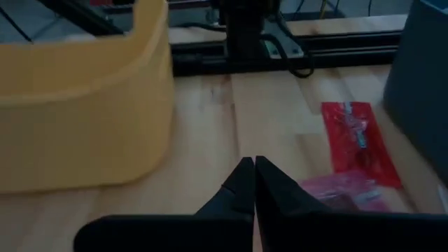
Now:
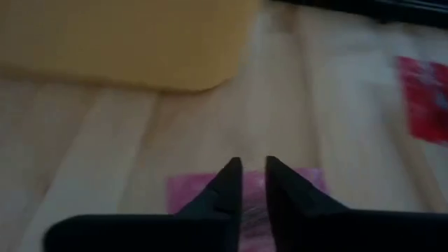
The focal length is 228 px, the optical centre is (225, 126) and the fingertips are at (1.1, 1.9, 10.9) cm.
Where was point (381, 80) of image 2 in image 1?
[306, 129]
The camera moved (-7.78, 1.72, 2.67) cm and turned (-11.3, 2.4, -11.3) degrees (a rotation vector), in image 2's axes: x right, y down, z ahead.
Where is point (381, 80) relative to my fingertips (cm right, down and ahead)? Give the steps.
Match in image 1: (306, 129)
Lens distortion: small
With the camera's turn undone = (306, 129) rotated by (11.3, -2.4, 11.3) degrees = (298, 99)
Disparity in x = 298 - 381 = -83 px
Pixels from centre = 298 - 225 = 73 px
Depth = (focal length * move right - pixels from centre * move ahead) / disparity = (228 * (-7.78) - 73 * 2.67) / (-83) = (-1773.84 - 194.91) / (-83) = -1968.75 / (-83) = 23.7 cm
Right of the camera ~ 16.4 cm
Down from the camera ~ -4.8 cm
Offset = (right, down, depth) - fingertips = (16.4, -4.8, 23.7) - (1.1, 1.9, 10.9) = (15.3, -6.7, 12.8) cm
Would the fingertips close on that exact spot? no
